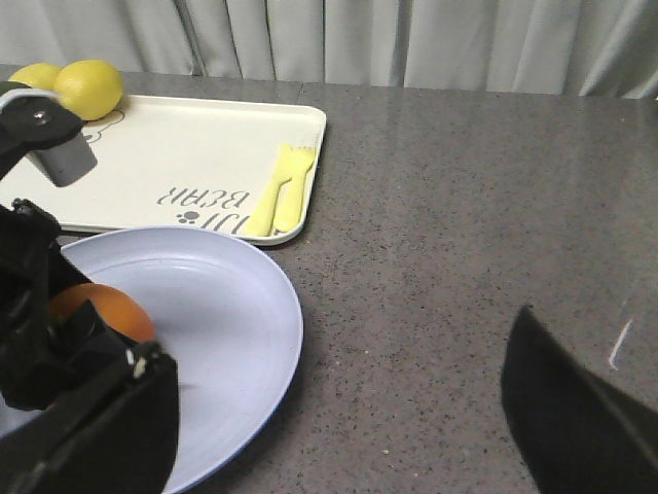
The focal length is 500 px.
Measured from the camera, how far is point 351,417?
314mm

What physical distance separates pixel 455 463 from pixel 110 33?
0.717m

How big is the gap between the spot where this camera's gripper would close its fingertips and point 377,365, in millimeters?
238

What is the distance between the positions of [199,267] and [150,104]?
335 millimetres

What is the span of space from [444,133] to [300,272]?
0.976ft

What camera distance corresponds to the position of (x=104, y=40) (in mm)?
739

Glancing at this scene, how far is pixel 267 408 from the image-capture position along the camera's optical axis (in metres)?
0.291

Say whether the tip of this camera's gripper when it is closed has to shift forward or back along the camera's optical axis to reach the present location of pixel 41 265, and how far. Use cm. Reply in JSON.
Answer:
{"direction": "forward", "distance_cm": 12.4}

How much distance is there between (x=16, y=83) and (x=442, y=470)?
0.554 m

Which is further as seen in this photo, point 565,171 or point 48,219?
point 565,171

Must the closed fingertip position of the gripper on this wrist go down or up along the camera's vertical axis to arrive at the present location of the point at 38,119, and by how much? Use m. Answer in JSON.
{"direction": "up", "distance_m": 0.083}

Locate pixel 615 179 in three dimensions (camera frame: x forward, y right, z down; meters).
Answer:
(0.534, 0.303, -0.058)

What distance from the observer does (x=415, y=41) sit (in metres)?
0.671

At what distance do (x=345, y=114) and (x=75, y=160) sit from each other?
1.470ft

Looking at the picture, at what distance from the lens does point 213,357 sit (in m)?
0.345

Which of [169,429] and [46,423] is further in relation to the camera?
[169,429]

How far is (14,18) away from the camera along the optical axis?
0.731 meters

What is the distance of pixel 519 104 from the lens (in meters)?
0.679

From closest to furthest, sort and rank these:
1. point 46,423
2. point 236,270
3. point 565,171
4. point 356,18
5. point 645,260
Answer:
point 46,423
point 236,270
point 645,260
point 565,171
point 356,18

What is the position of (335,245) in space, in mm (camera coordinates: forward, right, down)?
(444, 9, 9)

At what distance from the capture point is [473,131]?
2.026ft

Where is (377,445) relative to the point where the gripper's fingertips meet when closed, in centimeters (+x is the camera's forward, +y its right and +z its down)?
(18.4, 2.8, 9.2)

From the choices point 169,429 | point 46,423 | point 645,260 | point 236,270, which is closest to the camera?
point 46,423

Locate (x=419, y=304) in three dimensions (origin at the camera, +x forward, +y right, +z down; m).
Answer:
(0.390, 0.073, 0.053)

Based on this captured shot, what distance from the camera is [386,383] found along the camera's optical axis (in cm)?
33.4

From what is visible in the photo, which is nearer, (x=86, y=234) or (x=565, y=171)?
(x=86, y=234)

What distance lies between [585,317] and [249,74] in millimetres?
554
